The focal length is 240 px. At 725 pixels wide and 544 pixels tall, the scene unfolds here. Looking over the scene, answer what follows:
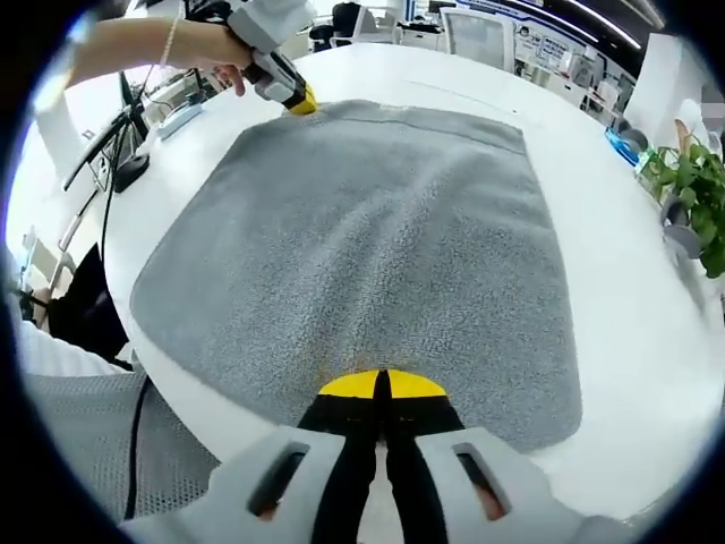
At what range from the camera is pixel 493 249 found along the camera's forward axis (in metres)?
0.16

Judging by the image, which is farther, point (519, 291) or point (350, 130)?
point (350, 130)

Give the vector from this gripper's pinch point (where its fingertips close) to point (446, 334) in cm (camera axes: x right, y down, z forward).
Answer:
(3.0, -1.6, 0.0)

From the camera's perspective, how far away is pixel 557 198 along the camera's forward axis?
0.20 metres

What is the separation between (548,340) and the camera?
12.2cm

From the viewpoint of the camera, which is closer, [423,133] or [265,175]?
[265,175]

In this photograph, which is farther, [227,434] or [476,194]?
[476,194]

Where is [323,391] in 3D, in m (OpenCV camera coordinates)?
(-0.021, 0.051, 0.087)

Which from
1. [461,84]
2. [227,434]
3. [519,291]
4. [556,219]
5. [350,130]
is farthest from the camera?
[461,84]

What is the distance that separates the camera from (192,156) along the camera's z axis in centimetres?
24.0

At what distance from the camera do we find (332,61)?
48.6 cm

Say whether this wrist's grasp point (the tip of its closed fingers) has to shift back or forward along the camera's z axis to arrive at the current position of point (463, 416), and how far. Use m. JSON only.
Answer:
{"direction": "back", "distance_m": 0.026}

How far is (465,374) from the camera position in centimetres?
11.4

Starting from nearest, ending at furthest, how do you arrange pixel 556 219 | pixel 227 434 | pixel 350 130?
pixel 227 434, pixel 556 219, pixel 350 130

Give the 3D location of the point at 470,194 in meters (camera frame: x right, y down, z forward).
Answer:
(0.081, -0.060, 0.184)

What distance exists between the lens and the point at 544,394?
0.10 m

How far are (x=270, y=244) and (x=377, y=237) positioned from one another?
3.04 inches

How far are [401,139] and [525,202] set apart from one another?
138 millimetres

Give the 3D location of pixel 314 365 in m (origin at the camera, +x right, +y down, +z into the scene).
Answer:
(-0.032, 0.054, 0.118)

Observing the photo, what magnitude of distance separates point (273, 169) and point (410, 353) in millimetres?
197

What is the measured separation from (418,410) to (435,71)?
0.65 metres

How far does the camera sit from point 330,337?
0.13 m

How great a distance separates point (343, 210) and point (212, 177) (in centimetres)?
16.5

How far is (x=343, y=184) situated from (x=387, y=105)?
6.73 inches

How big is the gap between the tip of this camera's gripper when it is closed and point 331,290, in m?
0.06

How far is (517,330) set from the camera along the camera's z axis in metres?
0.13

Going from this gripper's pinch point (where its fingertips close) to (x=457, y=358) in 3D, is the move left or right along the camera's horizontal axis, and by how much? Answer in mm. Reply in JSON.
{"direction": "right", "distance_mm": 34}
